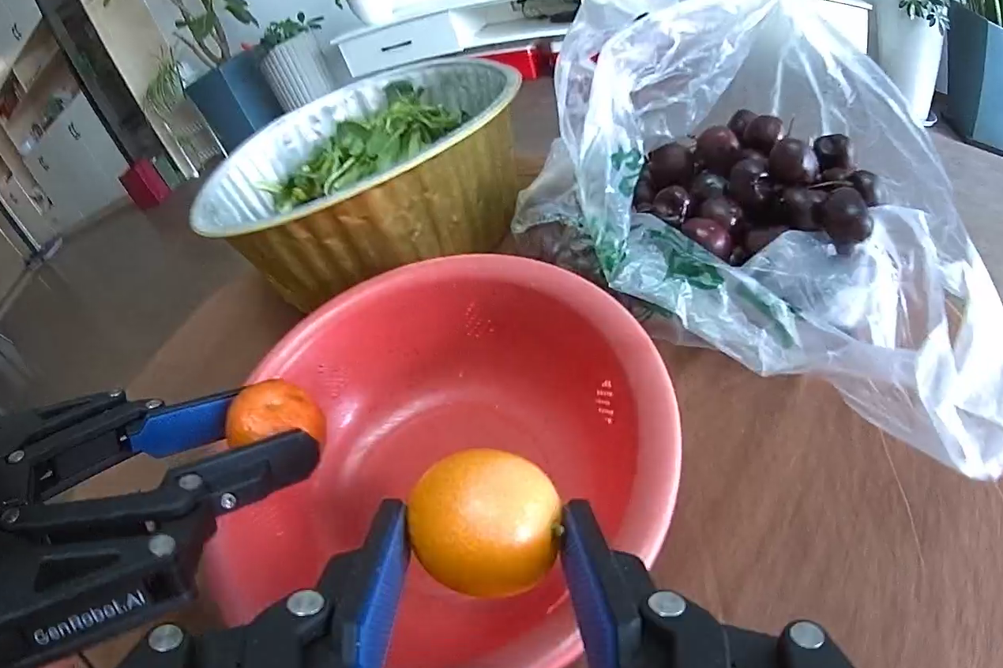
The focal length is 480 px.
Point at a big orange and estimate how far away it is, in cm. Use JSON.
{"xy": [483, 511], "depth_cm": 11.0}
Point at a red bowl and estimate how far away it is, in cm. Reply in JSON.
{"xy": [448, 354], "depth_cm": 24.5}
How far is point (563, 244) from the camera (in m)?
0.255
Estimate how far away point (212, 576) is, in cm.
16.0
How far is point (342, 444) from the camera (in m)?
0.240
